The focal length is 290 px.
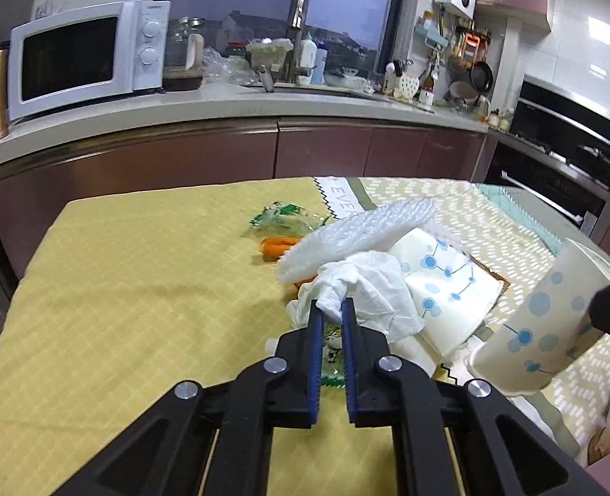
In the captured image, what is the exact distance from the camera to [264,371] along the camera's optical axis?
7.7 cm

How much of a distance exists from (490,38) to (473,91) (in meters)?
0.52

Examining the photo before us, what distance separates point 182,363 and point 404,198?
37.7 centimetres

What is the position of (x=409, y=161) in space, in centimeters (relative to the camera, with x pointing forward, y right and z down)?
(105.1, 40.8, -33.9)

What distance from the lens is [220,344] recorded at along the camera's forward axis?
7.35 inches

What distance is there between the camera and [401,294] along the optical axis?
134 millimetres

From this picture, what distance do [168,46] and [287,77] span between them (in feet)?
1.75

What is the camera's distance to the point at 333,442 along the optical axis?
14.1cm

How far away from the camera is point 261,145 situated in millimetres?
657

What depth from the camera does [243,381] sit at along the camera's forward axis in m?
0.07

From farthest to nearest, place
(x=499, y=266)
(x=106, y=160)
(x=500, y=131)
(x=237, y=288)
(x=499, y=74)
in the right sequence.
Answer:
(x=499, y=74) > (x=500, y=131) > (x=106, y=160) > (x=499, y=266) > (x=237, y=288)

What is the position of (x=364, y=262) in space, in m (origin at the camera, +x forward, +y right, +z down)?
(0.144, 0.030, 0.007)

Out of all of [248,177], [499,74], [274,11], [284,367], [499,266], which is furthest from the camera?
[499,74]

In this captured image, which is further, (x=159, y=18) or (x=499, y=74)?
(x=499, y=74)

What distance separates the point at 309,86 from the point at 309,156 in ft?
1.79

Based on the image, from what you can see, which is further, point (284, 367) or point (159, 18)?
point (159, 18)

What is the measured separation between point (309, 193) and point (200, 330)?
24.4 centimetres

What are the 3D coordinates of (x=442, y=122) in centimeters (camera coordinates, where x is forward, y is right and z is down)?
(104.9, 57.8, -53.1)

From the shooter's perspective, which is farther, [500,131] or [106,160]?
[500,131]

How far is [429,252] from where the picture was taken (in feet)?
0.57

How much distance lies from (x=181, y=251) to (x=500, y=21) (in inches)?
101.40

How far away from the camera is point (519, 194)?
1.800 ft

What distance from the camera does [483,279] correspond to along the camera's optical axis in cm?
16.0
